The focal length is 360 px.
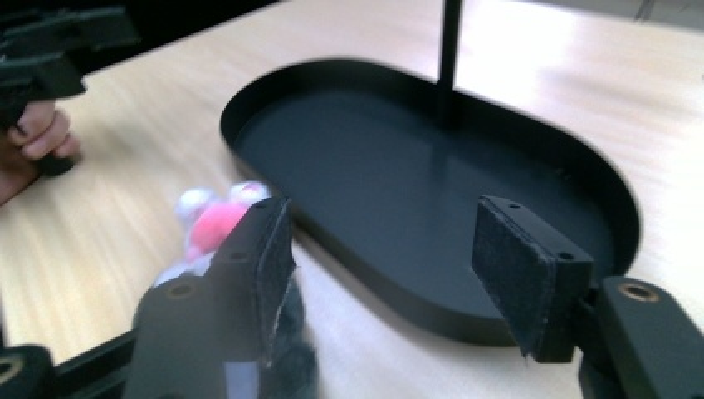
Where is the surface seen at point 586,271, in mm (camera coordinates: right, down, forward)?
(44, 14, 67)

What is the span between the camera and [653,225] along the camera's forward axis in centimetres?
21.2

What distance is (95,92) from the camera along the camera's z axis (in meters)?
0.396

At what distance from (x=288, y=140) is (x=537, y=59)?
267mm

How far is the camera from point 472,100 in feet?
0.854

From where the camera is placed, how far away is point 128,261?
22.7cm

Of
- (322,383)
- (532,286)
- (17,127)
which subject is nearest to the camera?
(532,286)

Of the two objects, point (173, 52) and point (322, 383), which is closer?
point (322, 383)

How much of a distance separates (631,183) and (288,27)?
0.422 m

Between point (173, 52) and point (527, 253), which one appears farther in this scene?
point (173, 52)

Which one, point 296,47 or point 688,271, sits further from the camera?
point 296,47

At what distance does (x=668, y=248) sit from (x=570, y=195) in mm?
56

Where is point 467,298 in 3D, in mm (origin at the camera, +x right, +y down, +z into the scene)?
(60, 51, 186)

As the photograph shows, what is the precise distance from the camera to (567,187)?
9.01 inches

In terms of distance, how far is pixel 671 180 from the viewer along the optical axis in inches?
9.21

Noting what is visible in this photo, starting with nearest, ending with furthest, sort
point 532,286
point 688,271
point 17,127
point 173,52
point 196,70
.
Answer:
point 532,286, point 688,271, point 17,127, point 196,70, point 173,52

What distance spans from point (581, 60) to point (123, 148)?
0.437m

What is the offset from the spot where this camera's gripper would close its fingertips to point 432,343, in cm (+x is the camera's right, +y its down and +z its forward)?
(3.1, 6.4, 6.4)

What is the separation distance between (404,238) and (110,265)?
0.185 m

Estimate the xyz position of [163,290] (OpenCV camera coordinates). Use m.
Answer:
(-0.036, 0.017, 0.068)

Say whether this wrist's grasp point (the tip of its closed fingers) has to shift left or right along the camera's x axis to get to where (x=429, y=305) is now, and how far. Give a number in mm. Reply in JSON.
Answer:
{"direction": "right", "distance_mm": 26}

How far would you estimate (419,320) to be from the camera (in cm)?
17.7

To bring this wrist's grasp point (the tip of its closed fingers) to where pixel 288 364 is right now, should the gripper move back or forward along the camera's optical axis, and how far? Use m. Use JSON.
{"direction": "forward", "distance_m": 0.039}

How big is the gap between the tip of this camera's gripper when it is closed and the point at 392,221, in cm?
11.6

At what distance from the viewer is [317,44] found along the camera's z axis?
1.422 ft

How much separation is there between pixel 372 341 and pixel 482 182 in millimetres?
129

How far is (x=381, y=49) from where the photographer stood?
0.412 meters
